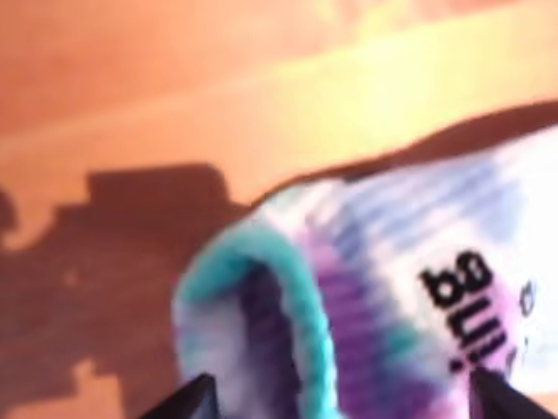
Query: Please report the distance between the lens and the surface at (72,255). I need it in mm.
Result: It's roughly 164 mm from the lens.
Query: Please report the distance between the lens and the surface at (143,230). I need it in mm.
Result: It's roughly 166 mm from the lens.
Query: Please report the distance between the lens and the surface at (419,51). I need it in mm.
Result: It's roughly 168 mm from the lens.
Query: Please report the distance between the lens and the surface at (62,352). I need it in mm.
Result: It's roughly 169 mm from the lens.
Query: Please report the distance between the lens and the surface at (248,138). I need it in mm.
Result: It's roughly 165 mm from the lens.
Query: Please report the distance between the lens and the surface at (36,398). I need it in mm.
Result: It's roughly 171 mm from the lens.
